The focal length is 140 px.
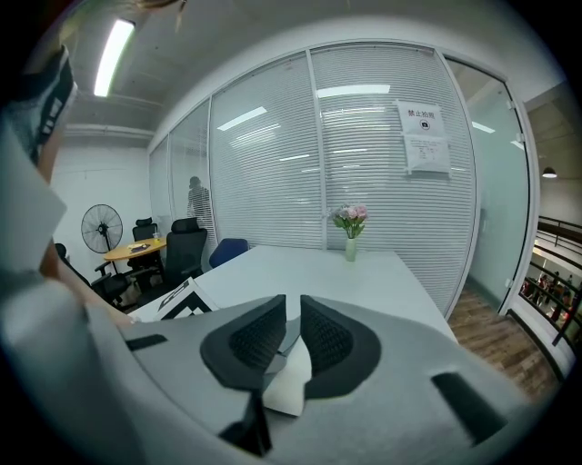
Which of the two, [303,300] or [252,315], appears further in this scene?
[303,300]

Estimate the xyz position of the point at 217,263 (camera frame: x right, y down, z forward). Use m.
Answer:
(-0.641, 0.280, 1.061)

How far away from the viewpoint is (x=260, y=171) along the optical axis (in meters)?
1.000

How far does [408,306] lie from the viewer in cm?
32.6

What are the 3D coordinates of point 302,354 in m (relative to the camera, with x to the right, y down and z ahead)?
(0.020, 0.276, 0.244)

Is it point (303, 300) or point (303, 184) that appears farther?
point (303, 184)

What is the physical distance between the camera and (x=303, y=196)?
3.029 feet

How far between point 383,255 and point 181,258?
5.974 ft

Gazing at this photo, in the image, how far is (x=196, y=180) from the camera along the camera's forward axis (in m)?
1.326

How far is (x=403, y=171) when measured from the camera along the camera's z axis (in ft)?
2.143

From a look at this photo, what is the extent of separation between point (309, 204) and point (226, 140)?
986 mm

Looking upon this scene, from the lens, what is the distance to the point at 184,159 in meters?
1.370

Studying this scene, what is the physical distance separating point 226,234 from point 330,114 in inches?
52.38

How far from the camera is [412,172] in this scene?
2.073ft

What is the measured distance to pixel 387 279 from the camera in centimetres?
49.7

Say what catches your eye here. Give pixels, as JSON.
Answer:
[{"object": "blinds", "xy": [355, 91]}, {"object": "fluorescent tube", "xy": [113, 56]}]

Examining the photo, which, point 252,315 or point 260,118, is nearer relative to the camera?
point 252,315

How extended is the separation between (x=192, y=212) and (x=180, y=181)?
1.661 feet
